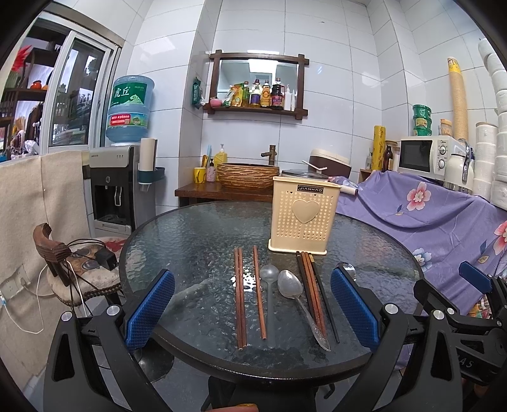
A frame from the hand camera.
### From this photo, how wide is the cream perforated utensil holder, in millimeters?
Looks like 133 millimetres.

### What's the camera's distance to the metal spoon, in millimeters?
The depth is 282 millimetres.

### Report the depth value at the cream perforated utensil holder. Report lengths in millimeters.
Approximately 393 millimetres.

